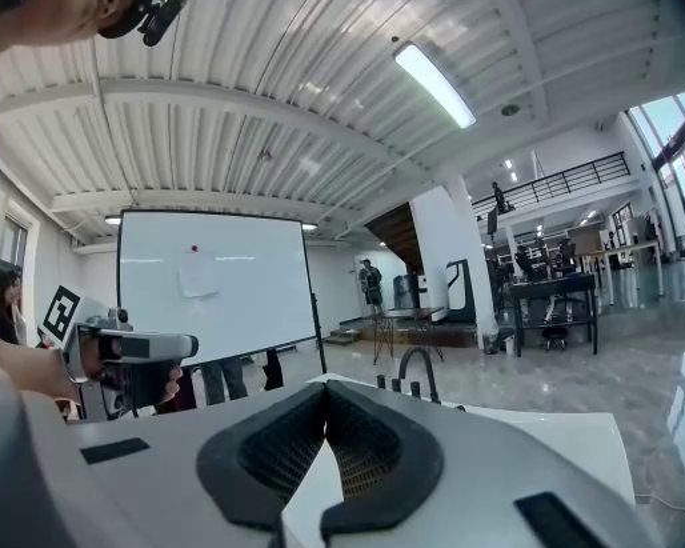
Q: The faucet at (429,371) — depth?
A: About 2.5 feet.
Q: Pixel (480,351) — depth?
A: About 8.2 feet.
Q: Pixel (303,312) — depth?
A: About 4.7 feet.
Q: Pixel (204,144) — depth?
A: About 5.6 feet.
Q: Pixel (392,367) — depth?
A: About 8.8 feet.
